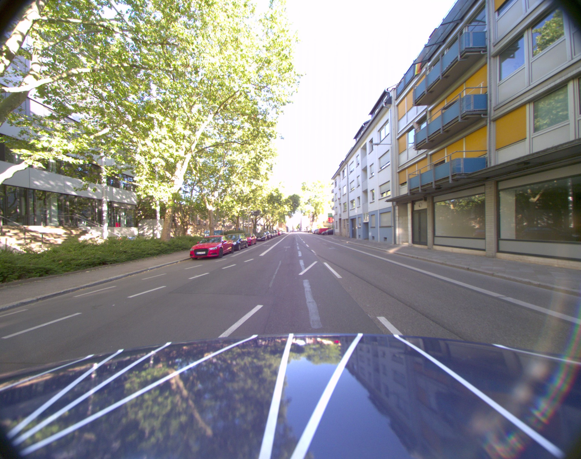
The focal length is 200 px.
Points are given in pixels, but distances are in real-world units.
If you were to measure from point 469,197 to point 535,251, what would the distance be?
3668 millimetres

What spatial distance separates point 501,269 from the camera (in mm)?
7391

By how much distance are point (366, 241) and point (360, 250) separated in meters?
9.20

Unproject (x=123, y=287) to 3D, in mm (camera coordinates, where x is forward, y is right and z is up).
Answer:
(6837, -5621, -1878)

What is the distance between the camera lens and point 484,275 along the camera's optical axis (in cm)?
688

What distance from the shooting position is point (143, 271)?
9.31m

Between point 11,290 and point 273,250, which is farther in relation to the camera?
point 273,250

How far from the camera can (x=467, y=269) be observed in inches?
307

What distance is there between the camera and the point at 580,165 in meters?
6.21

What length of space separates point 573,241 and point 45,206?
39.5m

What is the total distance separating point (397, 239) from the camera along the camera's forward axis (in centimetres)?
1715

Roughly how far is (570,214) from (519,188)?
31.8ft

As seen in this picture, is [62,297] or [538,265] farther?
[538,265]

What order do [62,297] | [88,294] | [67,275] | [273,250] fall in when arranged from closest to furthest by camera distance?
[62,297]
[88,294]
[67,275]
[273,250]

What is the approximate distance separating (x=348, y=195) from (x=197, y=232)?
3763 cm

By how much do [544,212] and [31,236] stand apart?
32053mm

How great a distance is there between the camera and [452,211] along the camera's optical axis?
502 inches

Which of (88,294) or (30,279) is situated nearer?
(88,294)

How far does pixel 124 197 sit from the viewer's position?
25797mm

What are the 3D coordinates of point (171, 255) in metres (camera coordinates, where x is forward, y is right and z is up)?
(14.25, -8.38, -1.68)

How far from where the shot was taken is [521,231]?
1272 cm

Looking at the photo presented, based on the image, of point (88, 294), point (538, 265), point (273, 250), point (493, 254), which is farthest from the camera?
point (273, 250)

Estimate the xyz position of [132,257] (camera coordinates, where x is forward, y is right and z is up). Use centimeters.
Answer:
(1102, -858, -137)
